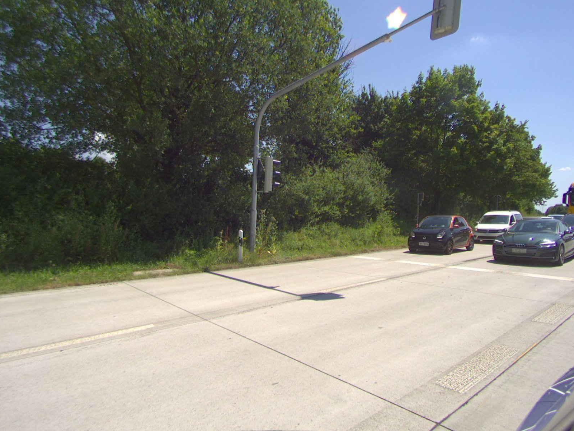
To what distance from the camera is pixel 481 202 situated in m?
39.9

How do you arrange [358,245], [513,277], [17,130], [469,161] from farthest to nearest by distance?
[469,161], [358,245], [17,130], [513,277]

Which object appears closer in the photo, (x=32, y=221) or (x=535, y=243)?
(x=32, y=221)

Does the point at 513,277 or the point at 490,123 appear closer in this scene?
the point at 513,277

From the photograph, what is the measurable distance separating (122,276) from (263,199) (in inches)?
373

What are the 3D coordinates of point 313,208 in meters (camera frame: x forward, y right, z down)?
(17.84, 1.30, -0.35)

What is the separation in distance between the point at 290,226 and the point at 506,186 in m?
28.1

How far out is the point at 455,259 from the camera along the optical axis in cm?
1230

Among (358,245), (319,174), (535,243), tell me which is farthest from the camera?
(319,174)

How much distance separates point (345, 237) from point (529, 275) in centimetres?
966

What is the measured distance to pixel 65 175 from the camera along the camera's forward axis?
12036 mm

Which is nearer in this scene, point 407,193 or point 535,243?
point 535,243

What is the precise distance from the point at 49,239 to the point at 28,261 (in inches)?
35.8

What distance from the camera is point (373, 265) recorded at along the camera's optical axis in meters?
10.9

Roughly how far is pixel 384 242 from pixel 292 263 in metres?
9.50

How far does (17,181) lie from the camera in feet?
34.6

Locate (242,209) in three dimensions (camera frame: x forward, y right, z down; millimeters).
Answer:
(15149, -1920, -238)

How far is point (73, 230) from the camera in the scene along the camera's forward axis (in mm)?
9837

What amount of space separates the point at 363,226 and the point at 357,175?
151 inches

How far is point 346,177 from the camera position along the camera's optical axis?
67.1 feet

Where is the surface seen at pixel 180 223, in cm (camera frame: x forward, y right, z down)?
(1420, -427, 31)

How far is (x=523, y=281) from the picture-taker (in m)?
8.22

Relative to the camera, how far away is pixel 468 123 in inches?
991
